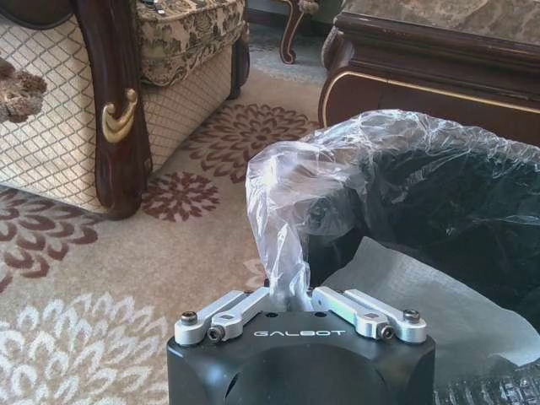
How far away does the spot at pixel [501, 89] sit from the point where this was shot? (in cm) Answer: 59.3 centimeters
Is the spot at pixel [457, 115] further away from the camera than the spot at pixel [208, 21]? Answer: No
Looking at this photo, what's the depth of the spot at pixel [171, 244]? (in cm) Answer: 79.9 centimeters
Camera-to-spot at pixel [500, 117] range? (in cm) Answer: 62.3 centimeters
